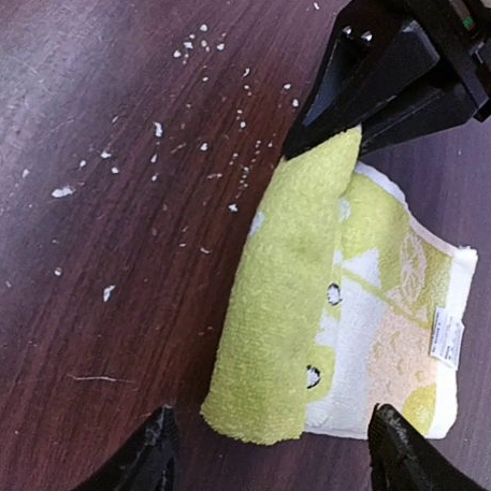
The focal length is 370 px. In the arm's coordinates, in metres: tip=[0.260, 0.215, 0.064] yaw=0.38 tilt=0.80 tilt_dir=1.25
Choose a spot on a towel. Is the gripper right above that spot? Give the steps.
Towel: pixel (344, 323)
Spot straight below the gripper: (233, 403)
Gap right in the image ≈ 0.062 m
Gap up in the image ≈ 0.023 m
Image right, in the arm's axes = (cos(yaw), sin(yaw)) = (cos(0.38), sin(0.38)) = (0.929, 0.371)
Image up, in the arm's axes = (-sin(yaw), cos(yaw)) = (-0.371, 0.929)
Move = gap right · image right + gap up · image up = 0.062 · (0.929, 0.371) + 0.023 · (-0.371, 0.929) = (0.049, 0.044) m
Target = tip + move = (0.260, 0.215) + (0.049, 0.044) = (0.309, 0.259) m
Distance to move = √(0.049² + 0.044²) = 0.066 m
Lined up (within 0.02 m)? 0.066 ≥ 0.02, so no
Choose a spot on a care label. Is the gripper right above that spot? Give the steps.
Care label: pixel (447, 332)
Spot straight below the gripper: (233, 403)
Gap right in the image ≈ 0.150 m
Gap up in the image ≈ 0.008 m
Image right, in the arm's axes = (cos(yaw), sin(yaw)) = (cos(0.38), sin(0.38)) = (0.929, 0.371)
Image up, in the arm's axes = (-sin(yaw), cos(yaw)) = (-0.371, 0.929)
Move = gap right · image right + gap up · image up = 0.150 · (0.929, 0.371) + 0.008 · (-0.371, 0.929) = (0.136, 0.063) m
Target = tip + move = (0.260, 0.215) + (0.136, 0.063) = (0.396, 0.278) m
Distance to move = √(0.136² + 0.063²) = 0.150 m
Lined up (within 0.02 m)? 0.150 ≥ 0.02, so no
